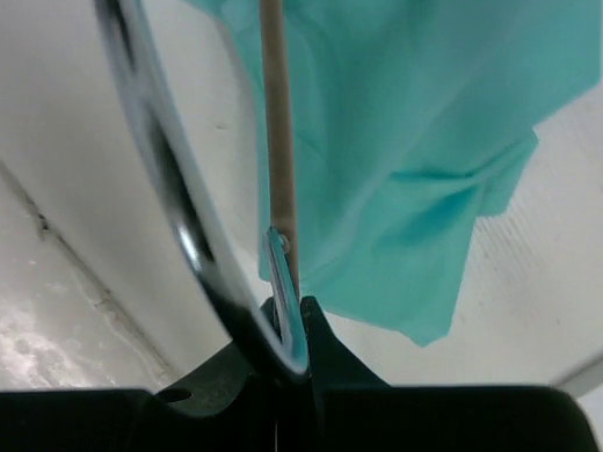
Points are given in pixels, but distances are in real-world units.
* **line length the spot at [9, 165] to the spot at [223, 26]:** 6 in.
* **the spot at [9, 165] or the spot at [365, 122] farther away:** The spot at [9, 165].
* **the spot at [29, 16] range from camera:** 9 in.
* **proximity winner the spot at [223, 26] vs the spot at [215, 357]:** The spot at [215, 357].
* **depth at the spot at [227, 78]:** 10 in.
* **distance from the spot at [363, 374] to the spot at [227, 78]:** 8 in.
* **the spot at [363, 374] camera depth:** 3 in.
